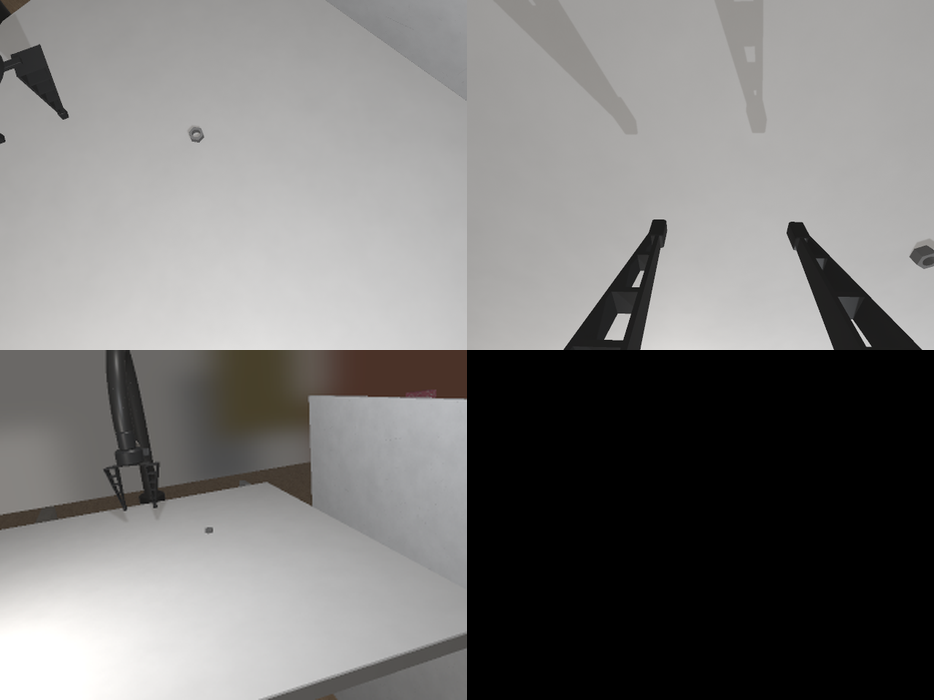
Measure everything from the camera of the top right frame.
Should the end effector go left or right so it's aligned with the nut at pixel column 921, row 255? Right, no doubt.
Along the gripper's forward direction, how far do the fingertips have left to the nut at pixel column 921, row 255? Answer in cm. It's 4.5 cm.
